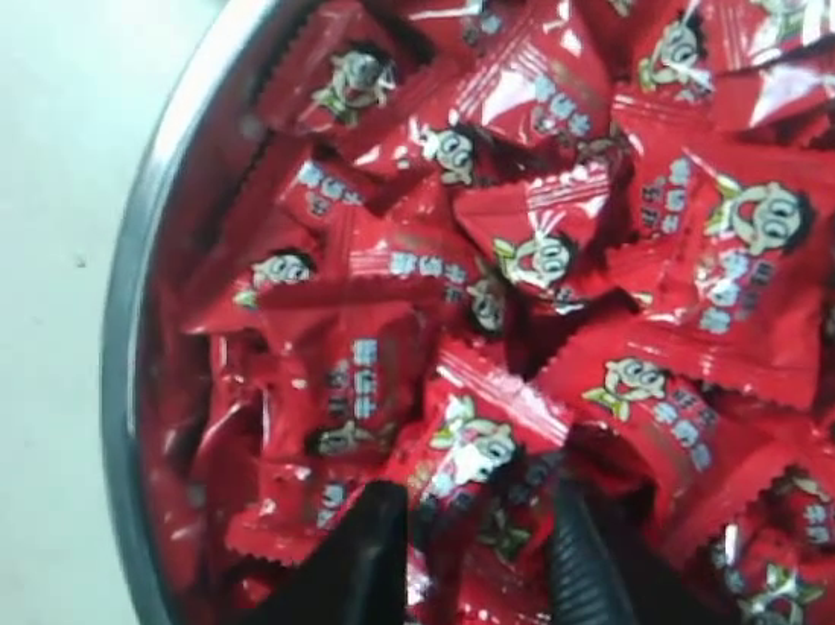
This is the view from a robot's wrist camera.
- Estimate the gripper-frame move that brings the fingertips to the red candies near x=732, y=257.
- 4.1 cm to the right / 4.1 cm up / 1.7 cm forward
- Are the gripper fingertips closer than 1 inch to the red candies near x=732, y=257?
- Nope
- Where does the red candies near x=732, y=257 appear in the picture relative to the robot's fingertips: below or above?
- Above
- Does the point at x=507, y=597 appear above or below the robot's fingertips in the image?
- Below
